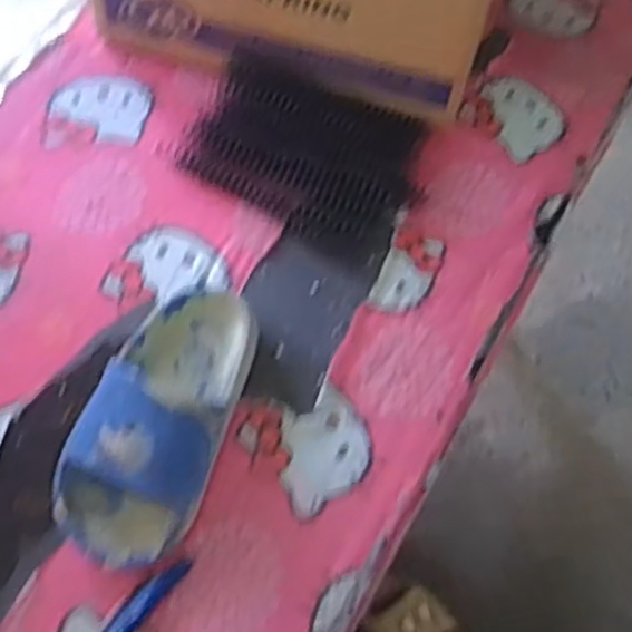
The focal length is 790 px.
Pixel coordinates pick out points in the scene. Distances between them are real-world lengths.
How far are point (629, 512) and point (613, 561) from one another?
8.6cm

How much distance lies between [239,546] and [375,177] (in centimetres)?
27.0

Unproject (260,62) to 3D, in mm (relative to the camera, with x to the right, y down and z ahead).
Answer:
(-42, -193, 597)

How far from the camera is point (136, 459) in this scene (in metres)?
0.447

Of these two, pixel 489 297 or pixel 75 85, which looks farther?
pixel 75 85

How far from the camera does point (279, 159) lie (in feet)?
1.915

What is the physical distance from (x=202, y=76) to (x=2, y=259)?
21.8cm

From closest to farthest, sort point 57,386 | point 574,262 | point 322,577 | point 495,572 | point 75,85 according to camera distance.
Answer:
point 322,577 → point 57,386 → point 75,85 → point 495,572 → point 574,262

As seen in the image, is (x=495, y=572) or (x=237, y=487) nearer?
(x=237, y=487)

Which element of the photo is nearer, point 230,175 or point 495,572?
point 230,175

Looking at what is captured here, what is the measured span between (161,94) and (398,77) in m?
0.195

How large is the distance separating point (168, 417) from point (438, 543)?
0.972 metres

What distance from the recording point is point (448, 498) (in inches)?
53.32

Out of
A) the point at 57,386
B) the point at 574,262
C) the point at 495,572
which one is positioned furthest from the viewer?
the point at 574,262

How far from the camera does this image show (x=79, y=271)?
0.557 m

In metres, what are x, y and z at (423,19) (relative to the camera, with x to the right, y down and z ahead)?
(0.073, -0.203, 0.533)

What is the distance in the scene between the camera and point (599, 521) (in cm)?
134.9

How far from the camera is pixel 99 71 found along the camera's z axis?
25.30 inches

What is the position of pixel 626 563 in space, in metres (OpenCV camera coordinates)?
(0.517, 0.410, 1.335)

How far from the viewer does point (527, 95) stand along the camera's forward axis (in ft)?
2.123

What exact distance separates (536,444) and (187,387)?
1022 mm

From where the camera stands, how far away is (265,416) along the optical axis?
51.0cm

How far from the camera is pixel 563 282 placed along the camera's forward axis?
1.533 meters
